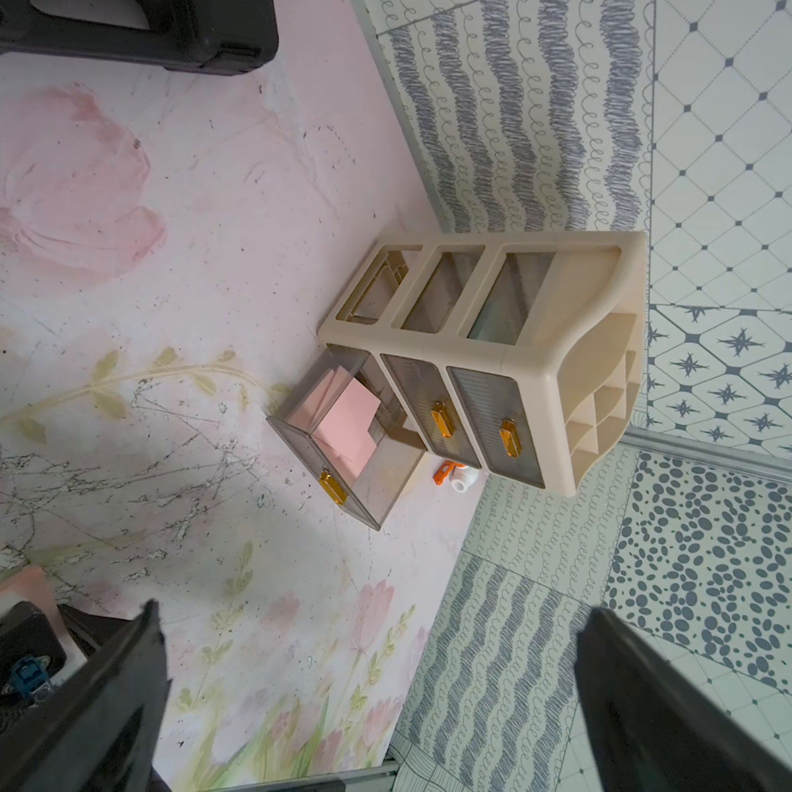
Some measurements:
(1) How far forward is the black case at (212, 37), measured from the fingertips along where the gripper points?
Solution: 0.288 m ahead.
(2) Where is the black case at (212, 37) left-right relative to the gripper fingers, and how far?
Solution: Should be 0.103 m to the left.
